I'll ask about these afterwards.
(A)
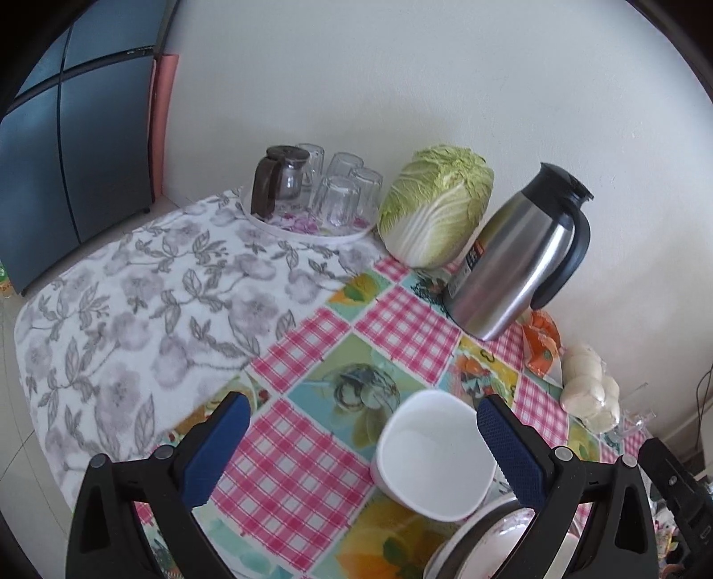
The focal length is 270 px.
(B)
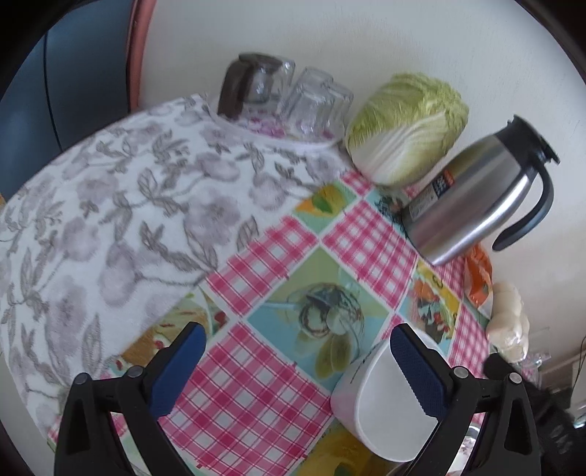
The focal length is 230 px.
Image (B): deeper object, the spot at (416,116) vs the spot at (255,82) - The spot at (255,82).
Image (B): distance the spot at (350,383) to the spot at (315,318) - 7.5 cm.
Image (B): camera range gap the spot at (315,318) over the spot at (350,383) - 6.2 cm.
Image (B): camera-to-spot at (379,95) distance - 24.0 cm.
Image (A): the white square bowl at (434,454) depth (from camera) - 25.3 cm.
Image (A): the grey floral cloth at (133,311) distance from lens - 24.6 cm.
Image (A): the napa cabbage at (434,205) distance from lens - 34.1 cm.
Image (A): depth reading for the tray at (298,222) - 42.6 cm.
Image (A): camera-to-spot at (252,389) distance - 24.6 cm.
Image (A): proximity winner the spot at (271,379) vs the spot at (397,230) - The spot at (271,379).
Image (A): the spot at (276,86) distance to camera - 50.8 cm.
